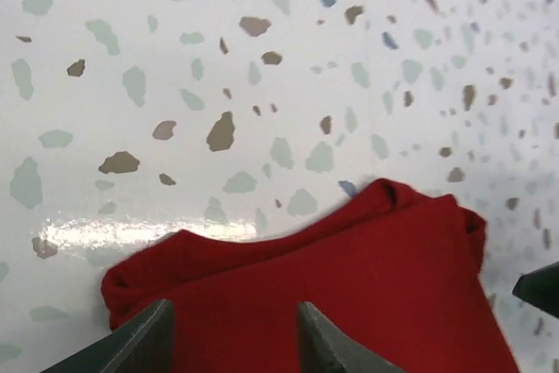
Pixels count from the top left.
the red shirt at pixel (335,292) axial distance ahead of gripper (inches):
2.2
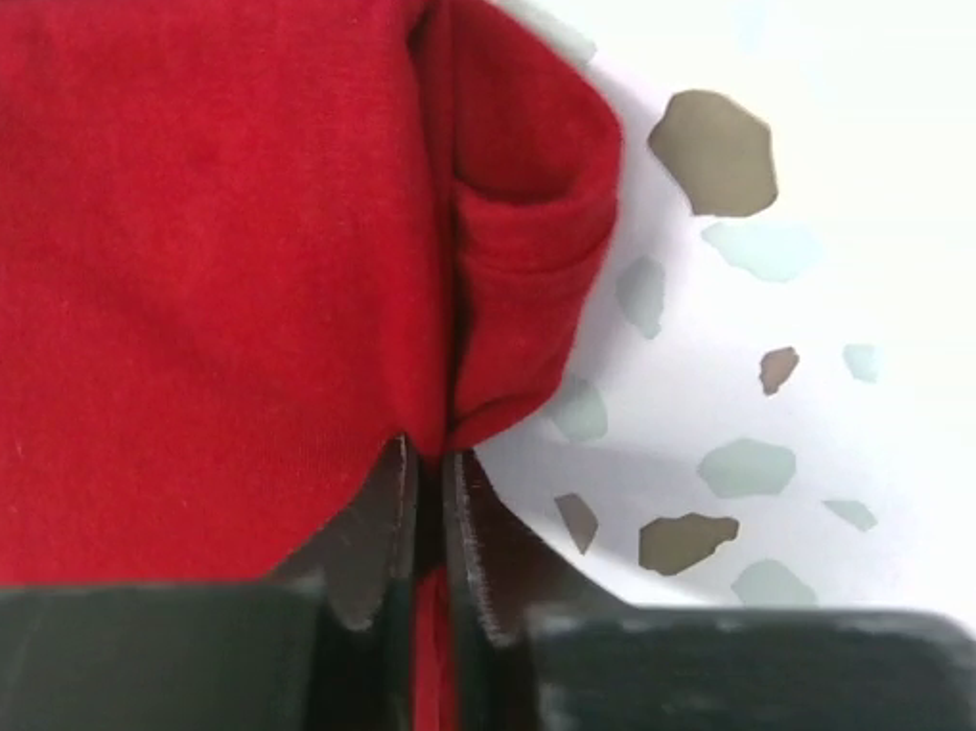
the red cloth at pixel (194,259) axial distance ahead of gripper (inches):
0.9
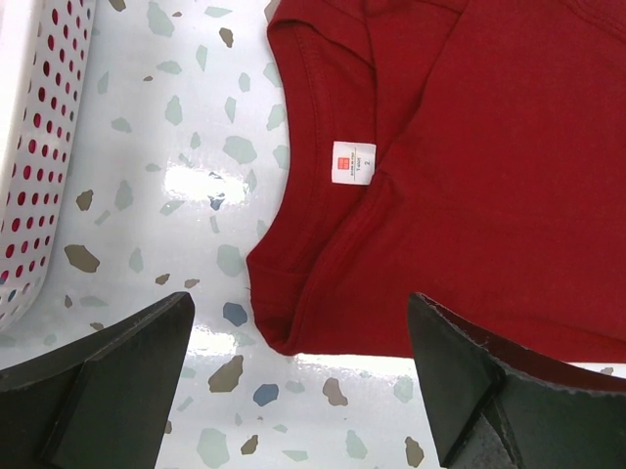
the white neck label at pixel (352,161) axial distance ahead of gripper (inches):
4.2
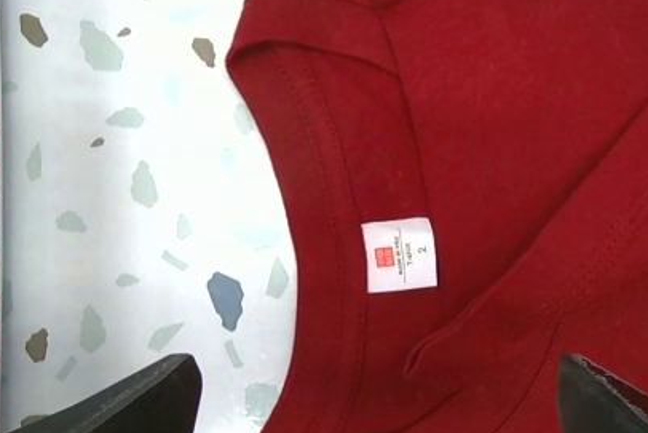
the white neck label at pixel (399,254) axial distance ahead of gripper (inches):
2.8
